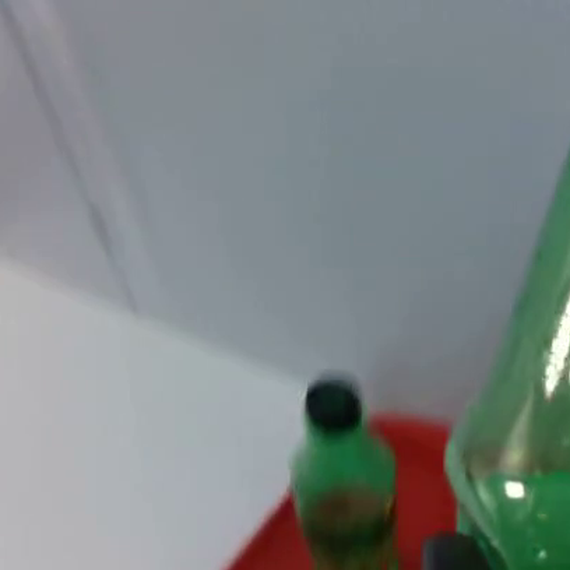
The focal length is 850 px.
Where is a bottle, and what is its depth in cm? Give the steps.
Pixel: (341, 468)
Edge pixels: (294, 495), (394, 492)
Apparent size = sqrt((394 - 294)^2 + (495 - 492)^2) = 100 px
Real size ≈ 5.8 cm
Depth = focal length * real size / apparent size = 850 * 5.8 / 100 = 49.3 cm
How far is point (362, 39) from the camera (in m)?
0.426
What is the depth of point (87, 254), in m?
0.765
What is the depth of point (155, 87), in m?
0.532
